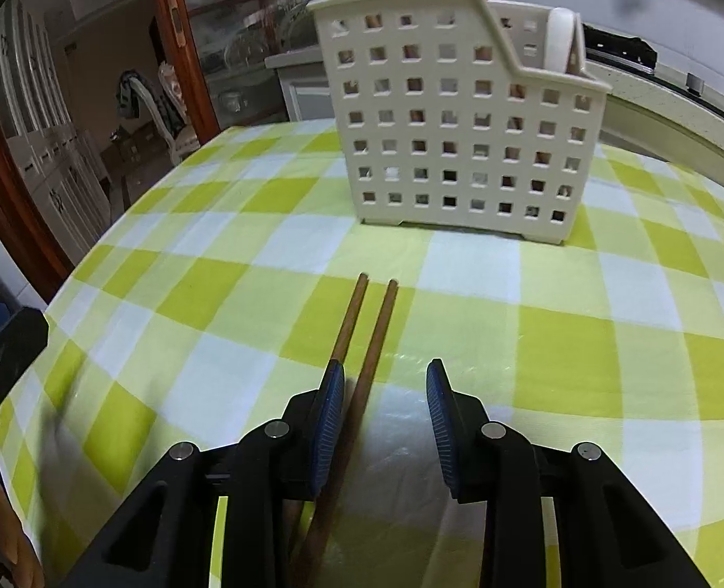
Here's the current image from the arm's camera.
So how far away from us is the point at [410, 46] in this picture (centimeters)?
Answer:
approximately 11.9 cm
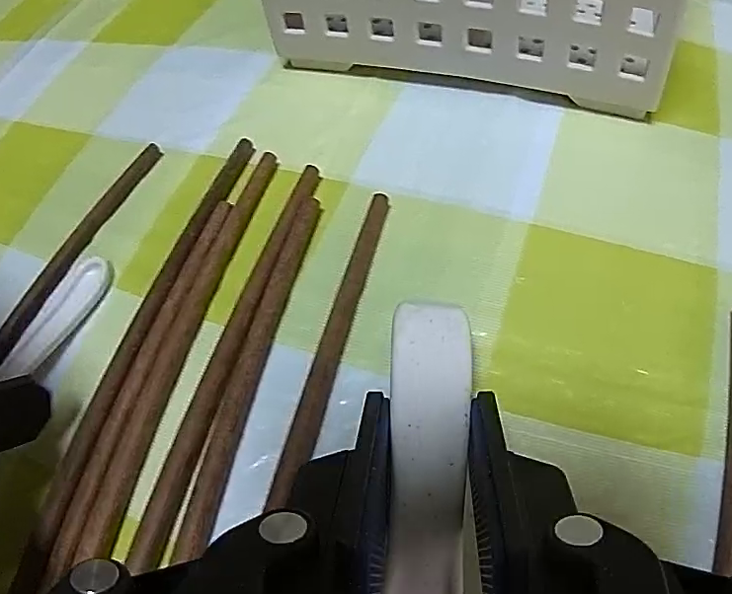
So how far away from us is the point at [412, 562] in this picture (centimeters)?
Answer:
approximately 11.6 cm
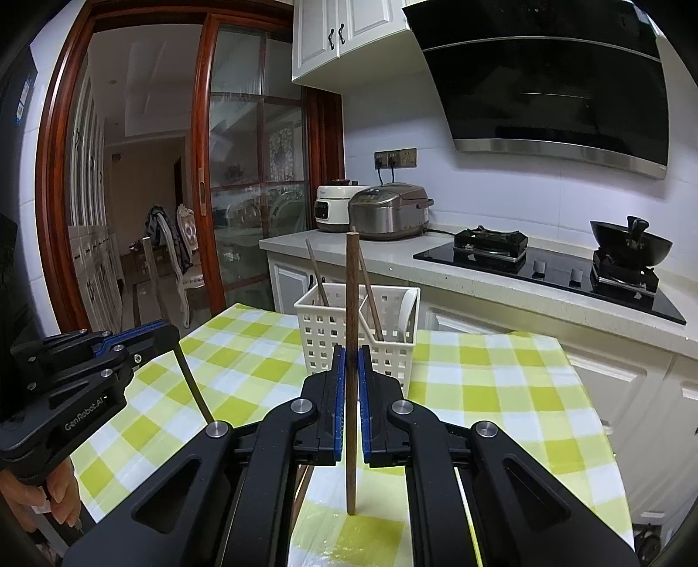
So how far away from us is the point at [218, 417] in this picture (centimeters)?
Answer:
approximately 32.3 cm
